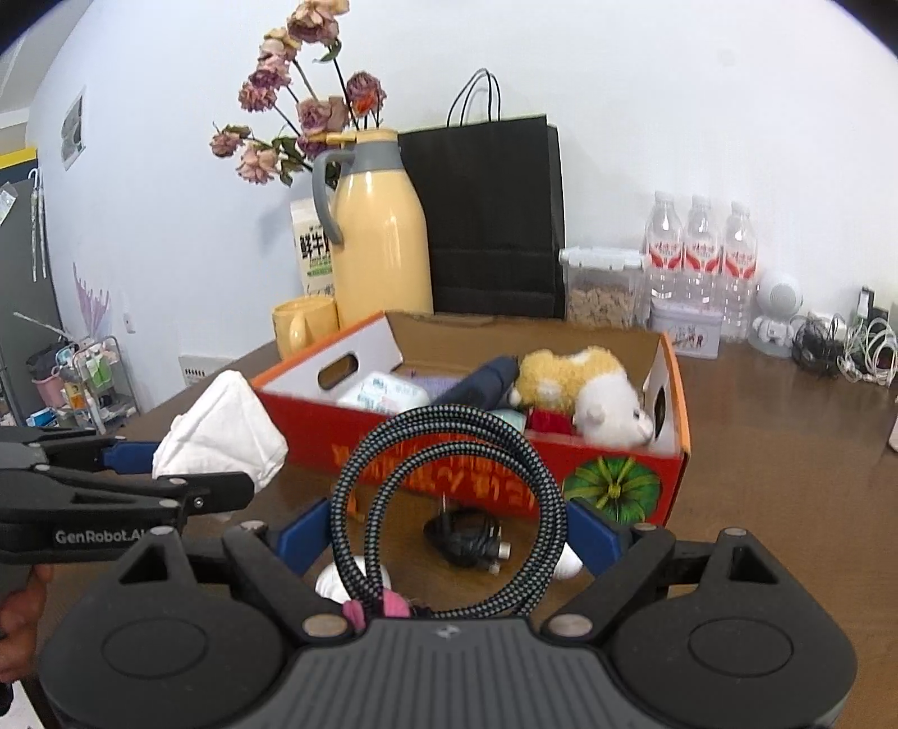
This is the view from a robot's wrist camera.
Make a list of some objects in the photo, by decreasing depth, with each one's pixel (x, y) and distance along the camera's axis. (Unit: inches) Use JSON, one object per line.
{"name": "dried pink flower", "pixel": [224, 144], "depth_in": 22.6}
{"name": "black paper bag", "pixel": [490, 193], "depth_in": 21.8}
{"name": "clear plastic water bottle", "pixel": [663, 232], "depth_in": 21.3}
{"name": "dried pink flower", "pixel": [258, 165], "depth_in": 20.9}
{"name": "clear plastic food container", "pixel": [605, 286], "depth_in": 20.6}
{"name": "dried pink flower", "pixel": [311, 149], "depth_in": 20.6}
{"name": "yellow mug", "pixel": [298, 323], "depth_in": 20.3}
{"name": "clear plastic water bottle", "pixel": [702, 245], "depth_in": 20.2}
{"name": "dried pink flower", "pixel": [251, 98], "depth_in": 19.8}
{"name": "yellow thermos jug", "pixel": [374, 224], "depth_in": 19.5}
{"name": "clear plastic water bottle", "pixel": [740, 244], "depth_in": 19.2}
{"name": "dried pink flower", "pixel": [316, 116], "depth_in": 18.8}
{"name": "dried pink flower", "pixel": [365, 93], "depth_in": 17.3}
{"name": "dried pink flower", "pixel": [271, 71], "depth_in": 16.4}
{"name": "red cardboard box", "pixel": [299, 394], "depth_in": 14.7}
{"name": "white plush toy", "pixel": [608, 414], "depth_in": 11.9}

